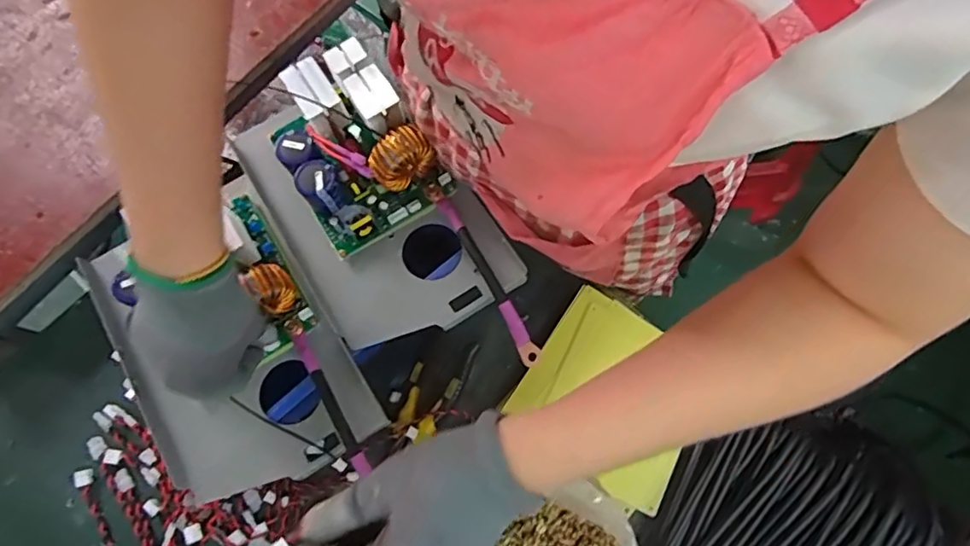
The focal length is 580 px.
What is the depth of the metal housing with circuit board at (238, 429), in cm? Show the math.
Opposite edges: (120, 245), (237, 493)
Real span ~ 22.7 cm
Apparent span = sqrt((237 - 120)**2 + (493 - 245)**2) = 274 px
Distance from the camera = focal length * real span / apparent span = 580 * 22.7 / 274 = 48.1 cm
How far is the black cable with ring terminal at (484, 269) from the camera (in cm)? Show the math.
Opposite edges: (431, 182), (535, 364)
Real span ~ 18.3 cm
Apparent span = sqrt((535 - 431)**2 + (364 - 182)**2) = 210 px
Distance from the camera = focal length * real span / apparent span = 580 * 18.3 / 210 = 50.5 cm
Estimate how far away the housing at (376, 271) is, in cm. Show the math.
Opposite edges: (285, 106), (414, 331)
Real span ~ 22.7 cm
Apparent span = sqrt((414 - 285)**2 + (331 - 106)**2) = 259 px
Distance from the camera = focal length * real span / apparent span = 580 * 22.7 / 259 = 50.8 cm
